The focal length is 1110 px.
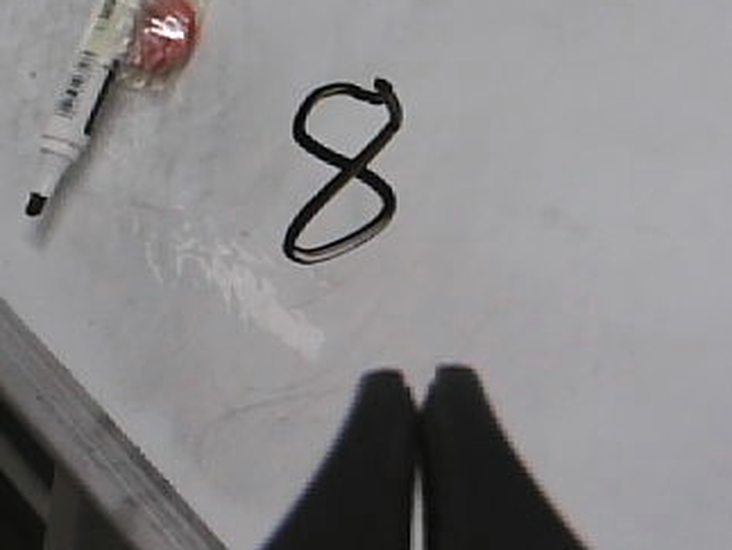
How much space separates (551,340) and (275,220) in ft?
0.326

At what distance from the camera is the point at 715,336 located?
0.288 metres

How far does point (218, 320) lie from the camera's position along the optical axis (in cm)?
35.0

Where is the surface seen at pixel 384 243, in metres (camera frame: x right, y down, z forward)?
(0.005, -0.010, 0.336)

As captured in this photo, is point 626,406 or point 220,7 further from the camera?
point 220,7

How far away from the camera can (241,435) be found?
33.6cm

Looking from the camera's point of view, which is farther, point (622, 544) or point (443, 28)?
point (443, 28)

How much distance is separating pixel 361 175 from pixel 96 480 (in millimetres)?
120

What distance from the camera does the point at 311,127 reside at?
1.177 ft

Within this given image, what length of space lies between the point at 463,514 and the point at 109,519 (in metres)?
0.270

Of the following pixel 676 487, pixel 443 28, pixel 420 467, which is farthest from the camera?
pixel 443 28

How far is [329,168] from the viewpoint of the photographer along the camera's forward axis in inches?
13.83

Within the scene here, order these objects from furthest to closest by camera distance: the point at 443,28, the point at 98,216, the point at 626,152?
the point at 98,216, the point at 443,28, the point at 626,152

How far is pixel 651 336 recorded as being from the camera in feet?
0.967

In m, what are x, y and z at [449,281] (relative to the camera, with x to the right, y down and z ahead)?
(0.024, 0.002, 0.323)

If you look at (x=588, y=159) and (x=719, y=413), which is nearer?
(x=719, y=413)

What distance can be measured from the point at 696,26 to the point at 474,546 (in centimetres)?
26.6

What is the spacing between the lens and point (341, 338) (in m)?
0.332

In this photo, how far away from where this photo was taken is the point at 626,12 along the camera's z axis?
325mm

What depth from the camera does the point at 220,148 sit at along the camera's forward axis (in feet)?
1.214

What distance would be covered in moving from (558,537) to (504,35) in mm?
277

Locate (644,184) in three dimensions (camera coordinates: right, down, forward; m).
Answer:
(0.078, -0.025, 0.307)

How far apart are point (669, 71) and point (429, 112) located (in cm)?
7.5
